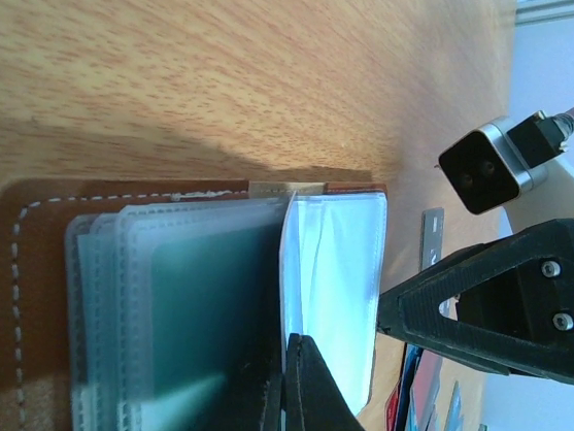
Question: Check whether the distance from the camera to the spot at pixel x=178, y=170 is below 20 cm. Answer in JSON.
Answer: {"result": true}

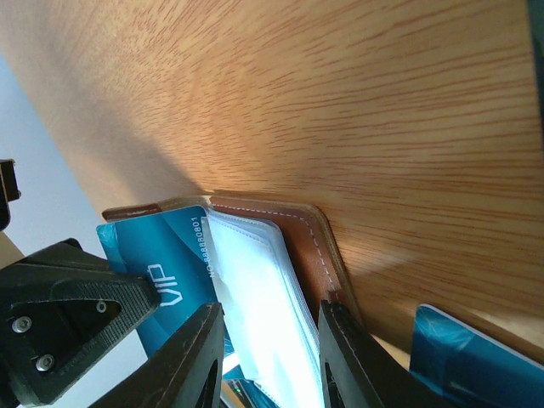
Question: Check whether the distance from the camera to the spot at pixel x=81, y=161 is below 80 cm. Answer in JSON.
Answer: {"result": true}

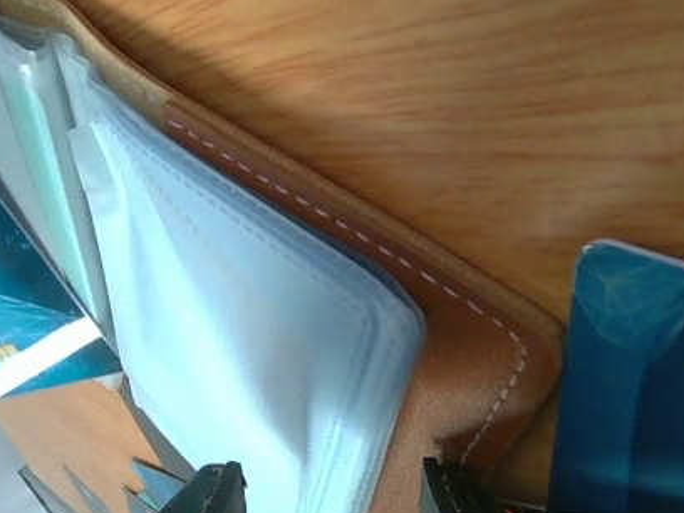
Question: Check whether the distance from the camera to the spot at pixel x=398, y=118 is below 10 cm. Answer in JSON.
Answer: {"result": true}

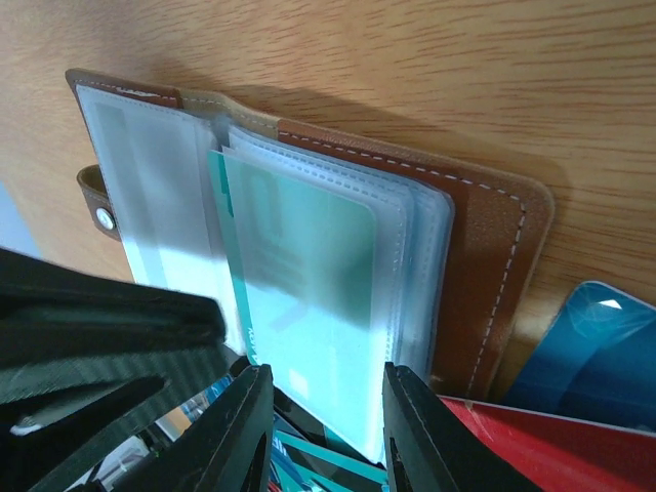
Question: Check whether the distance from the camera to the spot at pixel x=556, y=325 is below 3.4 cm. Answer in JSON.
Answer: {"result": false}

